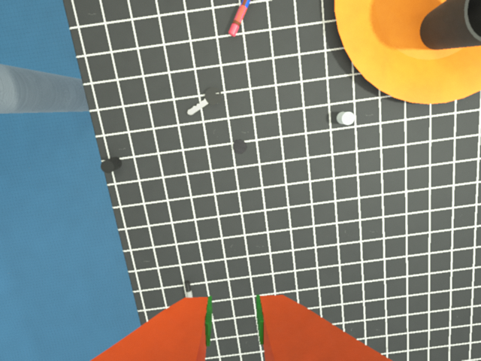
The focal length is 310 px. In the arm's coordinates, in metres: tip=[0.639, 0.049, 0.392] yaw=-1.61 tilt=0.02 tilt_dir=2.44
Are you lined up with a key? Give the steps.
Key: at (208, 99)
Spot straight below the gripper: (234, 163)
Offset right in the image ≈ -0.031 m
Offset up in the image ≈ 0.081 m
Image right, in the arm's axes = (cos(yaw), sin(yaw)) = (cos(-1.61), sin(-1.61)) = (-0.039, -0.999)
Image up, in the arm's axes = (-sin(yaw), cos(yaw)) = (0.999, -0.039)
Move = offset right * image right + offset up * image up = -0.031 * (-0.039, -0.999) + 0.081 * (0.999, -0.039) = (0.082, 0.028) m
Goal = tip + move = (0.639, 0.049) + (0.082, 0.028) = (0.721, 0.077) m
Distance to move = sqrt(0.082^2 + 0.028^2) = 0.087 m
Lined up (within 0.02 m)? 0.087 >= 0.02, so no
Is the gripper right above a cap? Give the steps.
Cap: at (345, 118)
Spot straight below the gripper: (234, 163)
Offset right in the image ≈ 0.135 m
Offset up in the image ≈ 0.056 m
Image right, in the arm's axes = (cos(yaw), sin(yaw)) = (cos(-1.61), sin(-1.61)) = (-0.039, -0.999)
Image up, in the arm's axes = (-sin(yaw), cos(yaw)) = (0.999, -0.039)
Move = offset right * image right + offset up * image up = 0.135 * (-0.039, -0.999) + 0.056 * (0.999, -0.039) = (0.051, -0.137) m
Goal = tip + move = (0.639, 0.049) + (0.051, -0.137) = (0.690, -0.088) m
Distance to move = sqrt(0.051^2 + (-0.137)^2) = 0.146 m
Lined up (within 0.02 m)? 0.146 >= 0.02, so no
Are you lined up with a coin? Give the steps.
Coin: at (239, 147)
Spot straight below the gripper: (234, 163)
Offset right in the image ≈ 0.006 m
Offset up in the image ≈ 0.021 m
Image right, in the arm's axes = (cos(yaw), sin(yaw)) = (cos(-1.61), sin(-1.61)) = (-0.039, -0.999)
Image up, in the arm's axes = (-sin(yaw), cos(yaw)) = (0.999, -0.039)
Move = offset right * image right + offset up * image up = 0.006 * (-0.039, -0.999) + 0.021 * (0.999, -0.039) = (0.021, -0.007) m
Goal = tip + move = (0.639, 0.049) + (0.021, -0.007) = (0.660, 0.042) m
Distance to move = sqrt(0.021^2 + (-0.007)^2) = 0.022 m
Lined up (within 0.02 m)? 0.022 >= 0.02, so no
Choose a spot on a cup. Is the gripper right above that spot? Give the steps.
Cup: at (452, 25)
Spot straight below the gripper: (234, 163)
Offset right in the image ≈ 0.217 m
Offset up in the image ≈ 0.148 m
Image right, in the arm's axes = (cos(yaw), sin(yaw)) = (cos(-1.61), sin(-1.61)) = (-0.039, -0.999)
Image up, in the arm's axes = (-sin(yaw), cos(yaw)) = (0.999, -0.039)
Move = offset right * image right + offset up * image up = 0.217 * (-0.039, -0.999) + 0.148 * (0.999, -0.039) = (0.139, -0.223) m
Goal = tip + move = (0.639, 0.049) + (0.139, -0.223) = (0.778, -0.174) m
Distance to move = sqrt(0.139^2 + (-0.223)^2) = 0.263 m
Lined up (within 0.02 m)? 0.263 >= 0.02, so no
